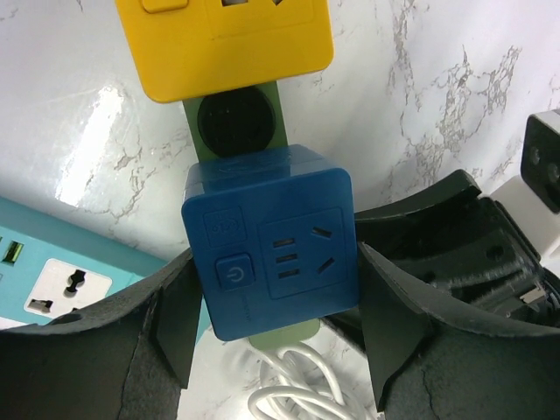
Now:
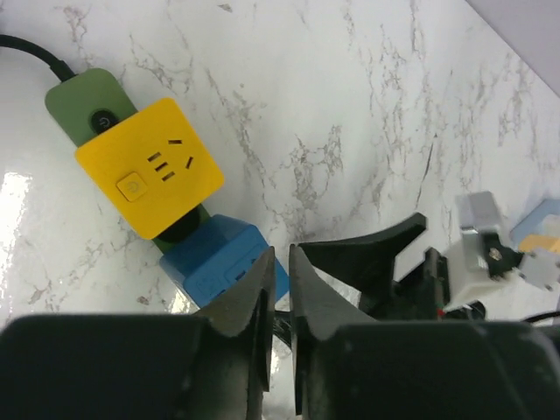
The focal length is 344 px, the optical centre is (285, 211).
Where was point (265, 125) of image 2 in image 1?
[431, 21]
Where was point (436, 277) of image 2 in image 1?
moved
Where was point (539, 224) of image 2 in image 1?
out of view
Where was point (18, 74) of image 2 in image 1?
out of view
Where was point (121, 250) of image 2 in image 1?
hidden
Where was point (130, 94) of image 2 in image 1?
out of view
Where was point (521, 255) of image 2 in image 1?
moved
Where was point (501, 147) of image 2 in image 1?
out of view
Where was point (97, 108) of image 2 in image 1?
out of view
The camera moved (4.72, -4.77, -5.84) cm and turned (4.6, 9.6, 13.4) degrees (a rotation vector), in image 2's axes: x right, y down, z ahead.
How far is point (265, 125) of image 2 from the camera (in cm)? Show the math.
In image 1: (431, 21)
Lens distortion: small
Without the rotation = (431, 21) rotated by (-4.6, -9.6, -13.4) degrees = (323, 43)
Parallax in y = 43 - 125 = -82 px
Pixels from centre = 43 - 211 = -168 px
Depth = (focal length * move down - pixels from centre * move ahead) / parallax = (344 * (-4.77) - (-168) * (-5.84)) / (-82) = (-1640.88 - 981.12) / (-82) = -2622 / (-82) = 32.0 cm
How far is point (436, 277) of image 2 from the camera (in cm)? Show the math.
In image 1: it moved, so can't triangulate
Depth ≈ 24.3 cm
